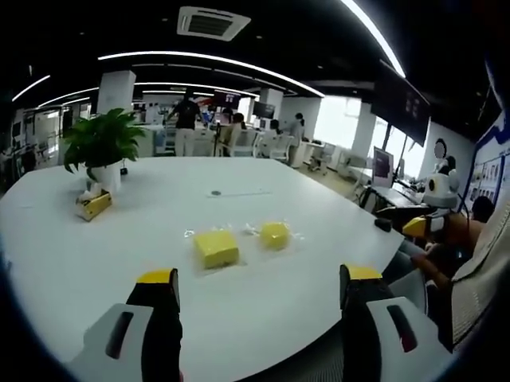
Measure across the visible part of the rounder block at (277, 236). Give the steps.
Real span ≈ 8.5 cm
Edges: (259, 236), (290, 236)
Span in pixels = 290 − 259 = 31 px
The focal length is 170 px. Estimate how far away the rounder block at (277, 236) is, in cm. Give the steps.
Distance = focal length × real span ÷ span in pixels = 170 × 8.5 ÷ 31 = 46.6 cm
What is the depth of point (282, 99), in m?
6.658
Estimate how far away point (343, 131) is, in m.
4.790
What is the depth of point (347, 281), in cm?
7.3
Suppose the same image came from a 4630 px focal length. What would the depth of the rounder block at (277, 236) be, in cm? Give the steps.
Distance = focal length × real span ÷ span in pixels = 4630 × 8.5 ÷ 31 = 1269.5 cm
